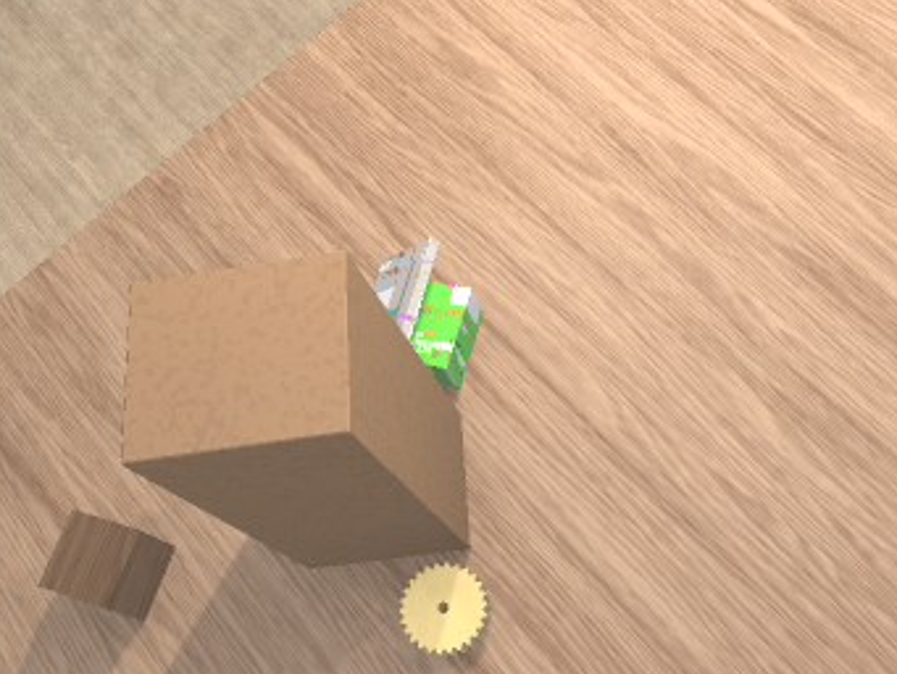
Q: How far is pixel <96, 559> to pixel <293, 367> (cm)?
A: 27.5
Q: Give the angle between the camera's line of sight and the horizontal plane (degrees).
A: 64
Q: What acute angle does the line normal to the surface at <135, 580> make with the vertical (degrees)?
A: 89
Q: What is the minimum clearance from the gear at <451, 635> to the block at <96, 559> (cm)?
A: 16.0
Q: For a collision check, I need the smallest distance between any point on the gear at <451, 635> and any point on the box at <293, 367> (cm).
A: 0.9
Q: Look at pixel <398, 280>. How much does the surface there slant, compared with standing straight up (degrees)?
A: 44
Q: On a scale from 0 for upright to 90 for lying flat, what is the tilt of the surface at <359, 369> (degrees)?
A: 1
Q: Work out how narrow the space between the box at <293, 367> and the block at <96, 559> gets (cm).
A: 8.9
